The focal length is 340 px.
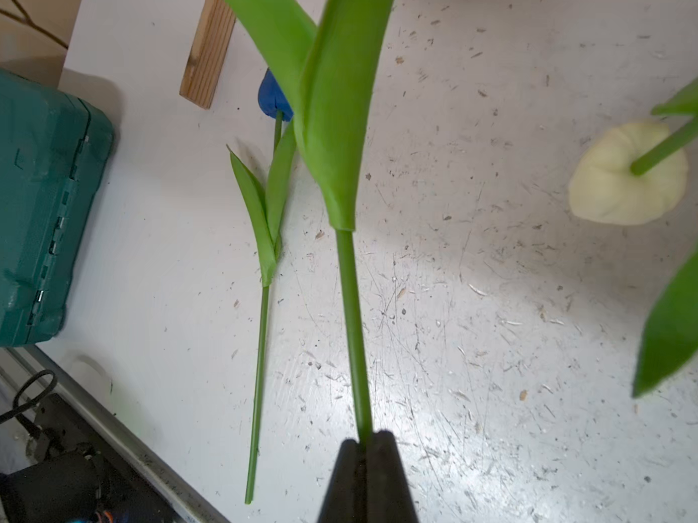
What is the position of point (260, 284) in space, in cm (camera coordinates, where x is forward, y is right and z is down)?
(28.2, -7.2, 1.7)

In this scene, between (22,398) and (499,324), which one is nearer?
(499,324)

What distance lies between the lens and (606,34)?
0.196 meters

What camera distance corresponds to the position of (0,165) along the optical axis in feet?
1.158

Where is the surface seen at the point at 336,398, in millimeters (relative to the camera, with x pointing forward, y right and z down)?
(248, -8, 94)

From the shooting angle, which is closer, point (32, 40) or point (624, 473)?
point (624, 473)

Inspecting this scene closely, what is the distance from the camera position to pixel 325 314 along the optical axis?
0.256m

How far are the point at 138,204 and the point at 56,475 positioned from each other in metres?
0.234

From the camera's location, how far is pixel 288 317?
0.268 m

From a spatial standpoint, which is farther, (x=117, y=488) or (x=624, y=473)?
(x=117, y=488)

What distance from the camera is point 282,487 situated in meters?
0.261

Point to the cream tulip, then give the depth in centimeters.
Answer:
(352,308), 11.0 centimeters

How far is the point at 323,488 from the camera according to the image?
247 mm

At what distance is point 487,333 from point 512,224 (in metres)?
0.066

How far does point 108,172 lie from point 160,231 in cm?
10.2

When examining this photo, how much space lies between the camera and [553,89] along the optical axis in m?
0.205

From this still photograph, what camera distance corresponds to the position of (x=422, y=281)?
0.749ft

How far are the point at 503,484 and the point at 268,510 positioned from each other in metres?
0.178
